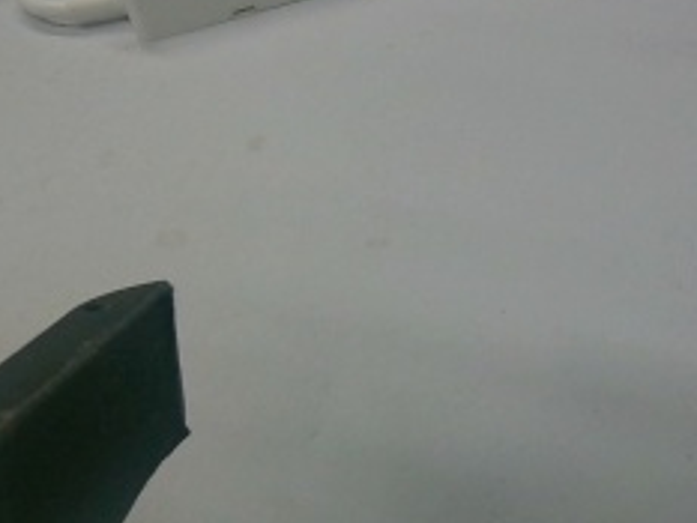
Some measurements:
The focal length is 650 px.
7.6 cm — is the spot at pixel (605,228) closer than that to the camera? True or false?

false

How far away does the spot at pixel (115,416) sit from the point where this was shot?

8.1 cm

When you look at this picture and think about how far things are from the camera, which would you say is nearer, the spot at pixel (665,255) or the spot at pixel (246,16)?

the spot at pixel (665,255)

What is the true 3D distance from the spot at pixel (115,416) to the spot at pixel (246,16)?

21.1 cm

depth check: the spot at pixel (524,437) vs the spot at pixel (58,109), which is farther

the spot at pixel (58,109)

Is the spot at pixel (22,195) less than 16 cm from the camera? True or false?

false

